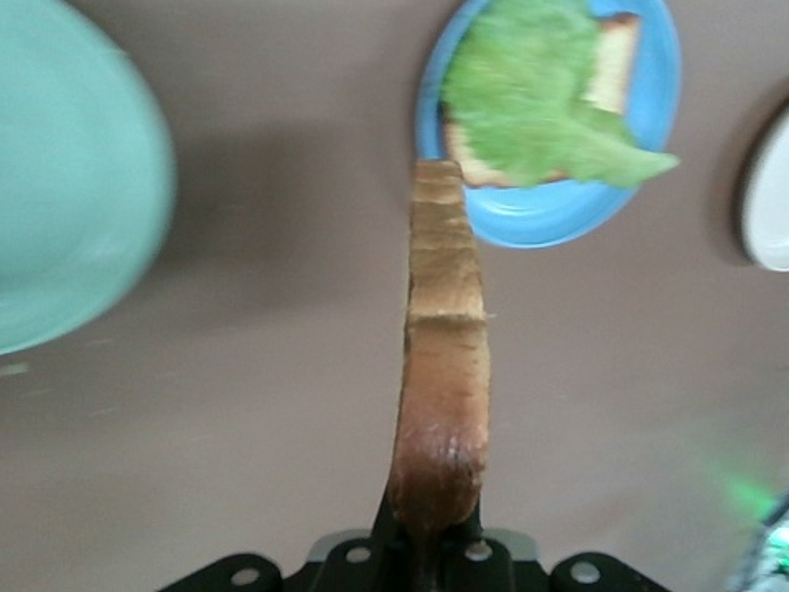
A gripper closing on the held slice needs an opening of about 0.7 in.
The distance separating the blue plate near (653,106) and the lettuce near (534,89) is roughly 5.1 in.
In camera coordinates, the lettuce has a depth of 15.2 in.
The blue plate lies at roughly 18.6 in from the camera.
